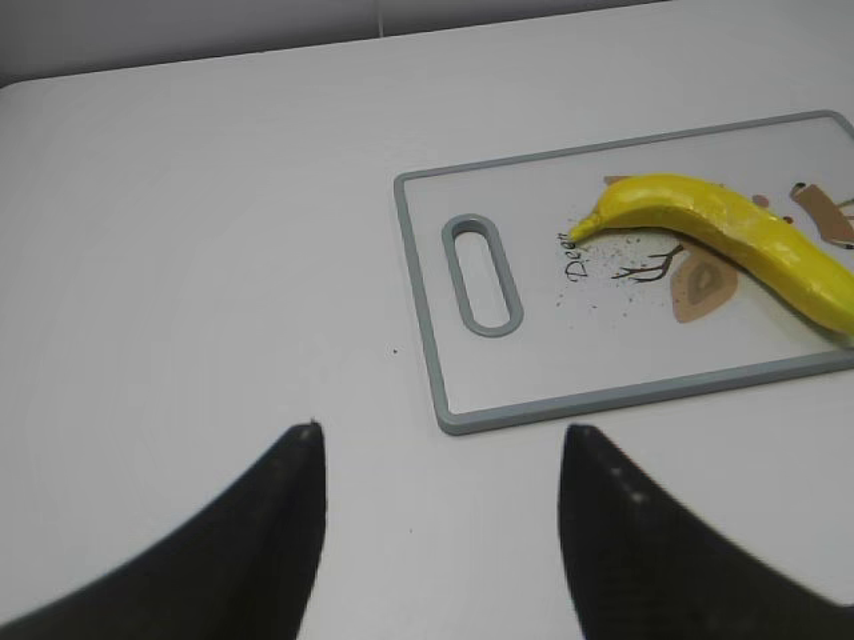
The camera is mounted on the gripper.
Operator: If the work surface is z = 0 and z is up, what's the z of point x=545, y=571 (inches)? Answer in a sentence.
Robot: Its height is 0 inches.
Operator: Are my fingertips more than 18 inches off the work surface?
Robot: no
